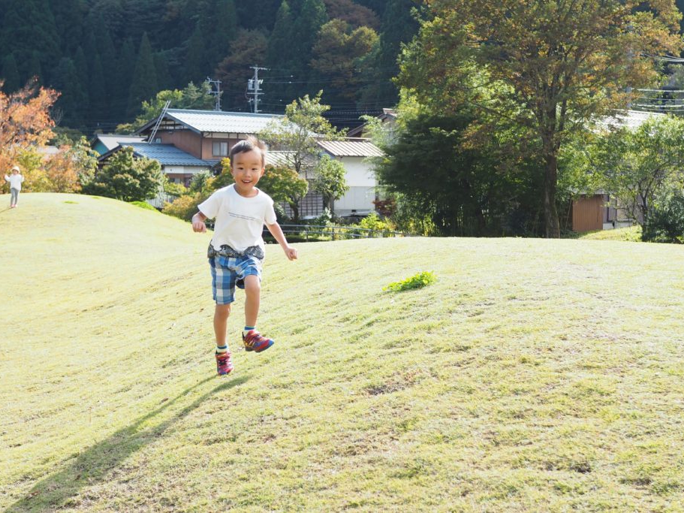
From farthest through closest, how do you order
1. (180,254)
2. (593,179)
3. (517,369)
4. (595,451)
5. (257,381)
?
(593,179)
(180,254)
(257,381)
(517,369)
(595,451)

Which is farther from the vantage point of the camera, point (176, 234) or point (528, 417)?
point (176, 234)

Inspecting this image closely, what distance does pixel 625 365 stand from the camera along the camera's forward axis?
191 inches

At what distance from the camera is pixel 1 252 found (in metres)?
22.0

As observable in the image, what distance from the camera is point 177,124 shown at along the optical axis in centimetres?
5588

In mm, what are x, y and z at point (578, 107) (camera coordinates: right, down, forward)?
(8278, -5205, 24934)

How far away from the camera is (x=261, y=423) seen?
504 cm

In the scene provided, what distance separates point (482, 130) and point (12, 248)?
1638 cm

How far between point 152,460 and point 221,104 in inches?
3053

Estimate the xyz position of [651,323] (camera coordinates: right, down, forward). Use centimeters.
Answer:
(244, 53, 562)

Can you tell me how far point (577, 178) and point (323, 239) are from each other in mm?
11660

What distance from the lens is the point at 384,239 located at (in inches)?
542

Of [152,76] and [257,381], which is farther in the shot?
[152,76]

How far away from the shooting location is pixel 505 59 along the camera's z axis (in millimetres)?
24819

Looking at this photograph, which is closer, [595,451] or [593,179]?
[595,451]

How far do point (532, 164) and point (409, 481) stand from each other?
25446 millimetres

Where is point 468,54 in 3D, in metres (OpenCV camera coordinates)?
(4.27, -6.84, 24.06)

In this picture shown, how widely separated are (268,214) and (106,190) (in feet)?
120

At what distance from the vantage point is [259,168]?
5.90 metres

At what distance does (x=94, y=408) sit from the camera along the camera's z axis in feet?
21.6

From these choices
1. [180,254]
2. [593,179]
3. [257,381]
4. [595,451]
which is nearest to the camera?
[595,451]

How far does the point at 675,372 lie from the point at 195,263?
38.9 ft

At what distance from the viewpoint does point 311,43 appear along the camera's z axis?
2875 inches
